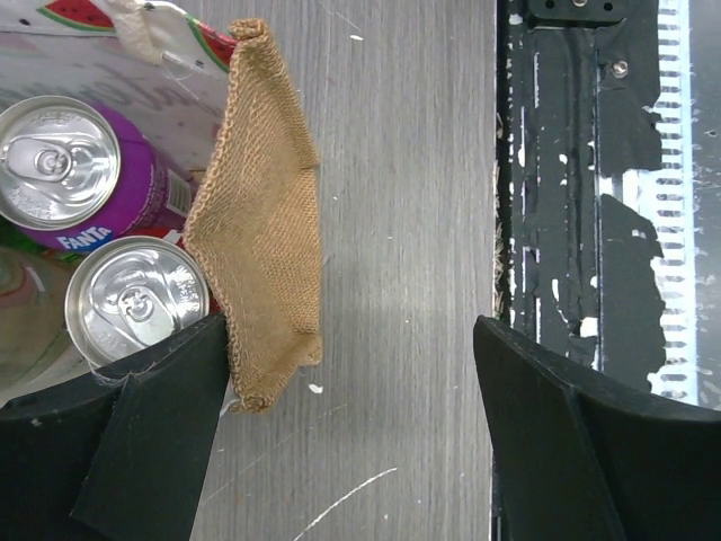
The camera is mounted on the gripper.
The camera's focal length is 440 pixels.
Tell me if the surface at (435, 312) is nearer to the camera than 36cm. Return JSON.
Answer:
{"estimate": true}
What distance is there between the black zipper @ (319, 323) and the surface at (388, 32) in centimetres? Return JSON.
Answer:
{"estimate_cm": null}
Give me the range from the camera to the purple Fanta can. [centimetres] Return JSON.
Answer:
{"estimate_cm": 16.9}
Estimate how far from the lens the surface at (270, 142) is. [centimetres] Return JSON.
Answer:
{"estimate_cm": 18.1}
